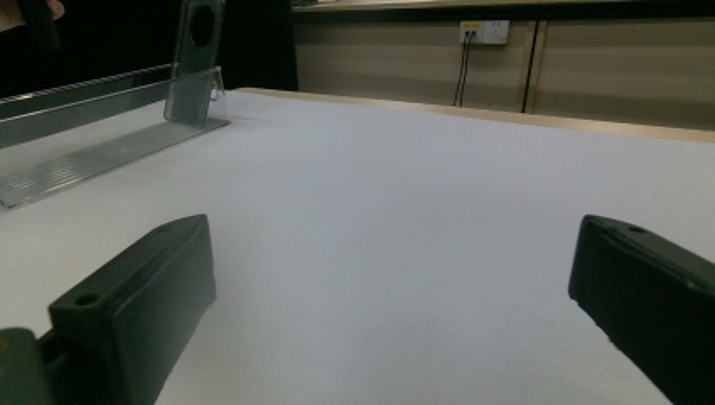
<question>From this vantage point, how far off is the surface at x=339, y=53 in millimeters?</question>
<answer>1669</answer>
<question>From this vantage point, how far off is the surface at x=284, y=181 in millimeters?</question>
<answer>336</answer>
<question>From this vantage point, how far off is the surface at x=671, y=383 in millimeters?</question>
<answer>68</answer>
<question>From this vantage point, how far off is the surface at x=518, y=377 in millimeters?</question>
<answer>158</answer>
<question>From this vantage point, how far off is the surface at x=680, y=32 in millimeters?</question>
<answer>1156</answer>
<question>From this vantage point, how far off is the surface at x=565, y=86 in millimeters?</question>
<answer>1366</answer>
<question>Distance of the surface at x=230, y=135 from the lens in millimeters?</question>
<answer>450</answer>
